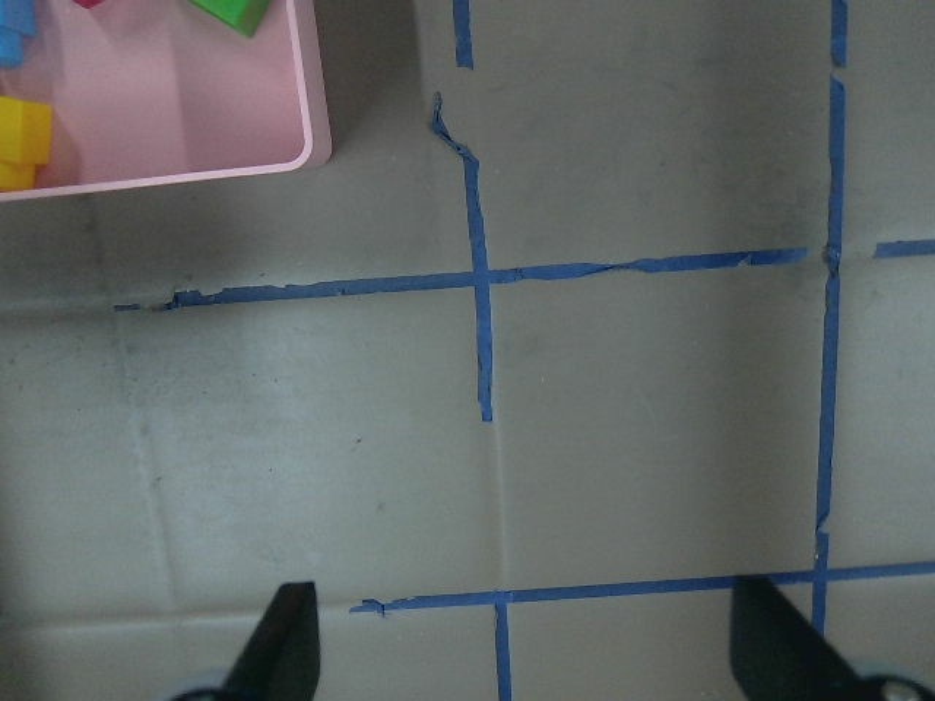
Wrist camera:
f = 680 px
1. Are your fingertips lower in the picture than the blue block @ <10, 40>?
Yes.
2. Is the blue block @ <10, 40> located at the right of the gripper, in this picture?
No.
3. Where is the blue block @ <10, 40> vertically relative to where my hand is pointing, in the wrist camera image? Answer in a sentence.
In the gripper frame, the vertical correction needed to align with the blue block @ <10, 40> is 22.1 centimetres up.
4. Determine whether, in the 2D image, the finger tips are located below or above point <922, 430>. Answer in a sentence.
In the 2D image, the finger tips are below point <922, 430>.
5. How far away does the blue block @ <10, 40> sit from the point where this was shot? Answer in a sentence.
The blue block @ <10, 40> has a depth from the camera of 39.9 centimetres.
